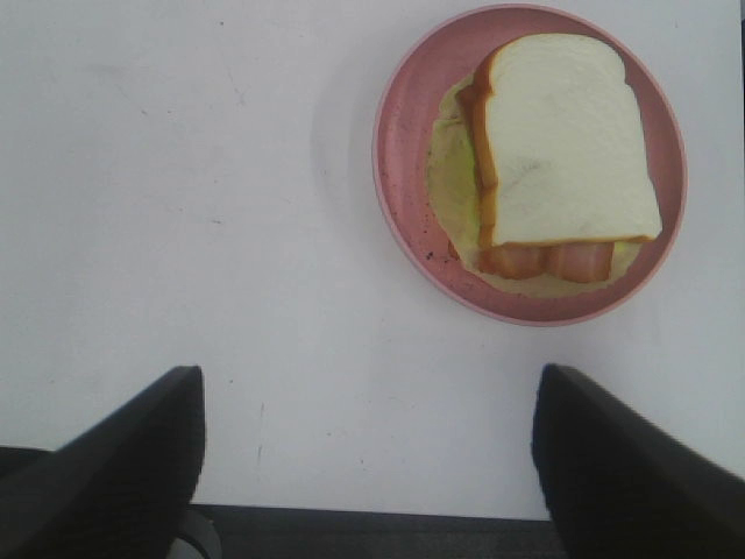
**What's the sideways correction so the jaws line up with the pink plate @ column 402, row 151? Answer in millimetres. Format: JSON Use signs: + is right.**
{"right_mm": 25}

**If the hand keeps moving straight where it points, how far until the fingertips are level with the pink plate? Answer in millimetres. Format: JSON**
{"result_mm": 275}

